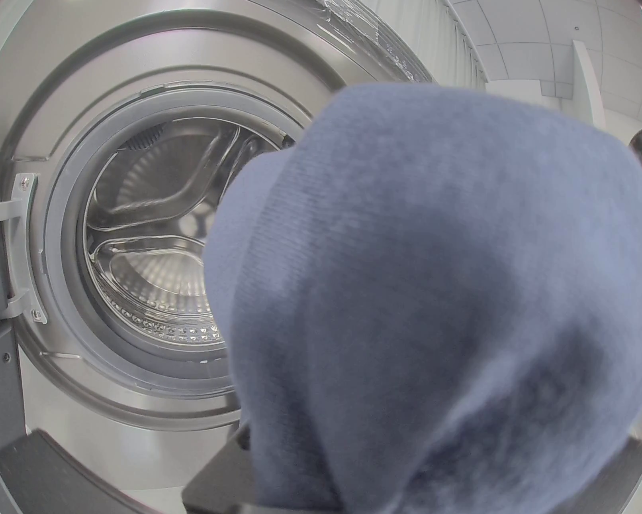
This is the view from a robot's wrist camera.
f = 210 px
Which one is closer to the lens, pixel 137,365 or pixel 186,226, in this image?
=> Pixel 137,365 is in front.
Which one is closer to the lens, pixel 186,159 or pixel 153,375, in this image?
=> Pixel 153,375 is in front.
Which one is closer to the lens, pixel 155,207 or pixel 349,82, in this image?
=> Pixel 349,82 is in front.
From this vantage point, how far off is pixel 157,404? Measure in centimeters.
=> The camera is 16.4 cm from pixel 157,404.
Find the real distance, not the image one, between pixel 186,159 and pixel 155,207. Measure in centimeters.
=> Estimated: 11.6 cm.
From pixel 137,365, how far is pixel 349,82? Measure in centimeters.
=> 38.3 cm
